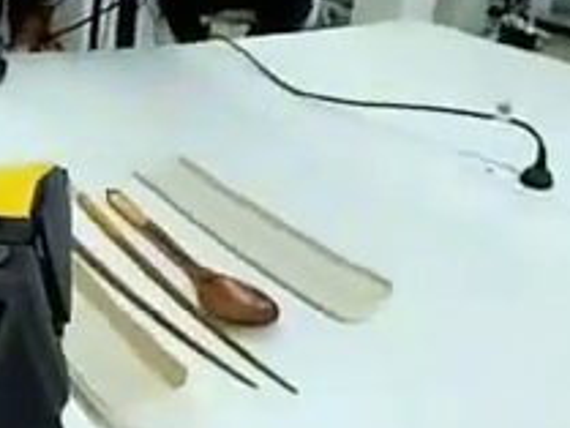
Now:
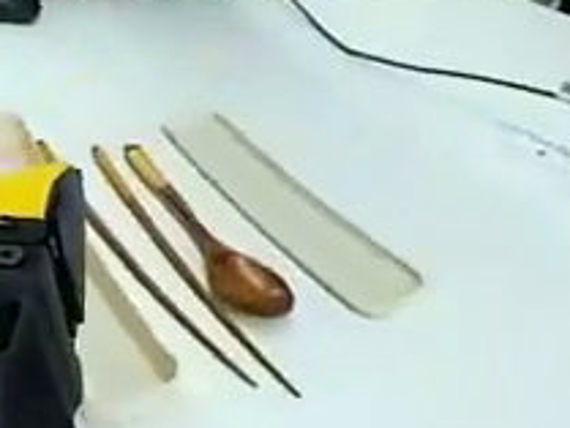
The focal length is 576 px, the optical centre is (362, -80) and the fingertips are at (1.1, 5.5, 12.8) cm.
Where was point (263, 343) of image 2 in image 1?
[256, 350]
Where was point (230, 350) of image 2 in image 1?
[226, 357]
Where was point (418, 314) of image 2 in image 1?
[394, 317]
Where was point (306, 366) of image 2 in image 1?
[297, 367]
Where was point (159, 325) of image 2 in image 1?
[160, 339]
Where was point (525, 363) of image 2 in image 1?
[497, 352]
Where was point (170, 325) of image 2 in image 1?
[168, 339]
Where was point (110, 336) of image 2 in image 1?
[117, 351]
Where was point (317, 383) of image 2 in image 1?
[310, 381]
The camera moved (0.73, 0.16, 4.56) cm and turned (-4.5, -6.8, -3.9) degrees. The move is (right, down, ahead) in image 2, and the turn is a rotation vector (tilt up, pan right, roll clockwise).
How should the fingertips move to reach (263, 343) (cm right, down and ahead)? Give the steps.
In image 1: (256, 350)
Lens distortion: too large to triangulate
Estimated depth ≈ 23.8 cm
Right of the camera ≈ -5.2 cm
Down from the camera ≈ 22.1 cm
Offset = (right, down, depth) - fingertips = (-5.2, 22.1, 23.8) - (1.1, 5.5, 12.8) = (-6.3, 16.6, 11.0) cm
Between the fingers? no
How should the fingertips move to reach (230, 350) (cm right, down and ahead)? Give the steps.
In image 1: (226, 357)
Lens distortion: too large to triangulate
Estimated depth ≈ 22.8 cm
Right of the camera ≈ -6.8 cm
Down from the camera ≈ 22.0 cm
Offset = (right, down, depth) - fingertips = (-6.8, 22.0, 22.8) - (1.1, 5.5, 12.8) = (-7.9, 16.5, 10.0) cm
Between the fingers? no
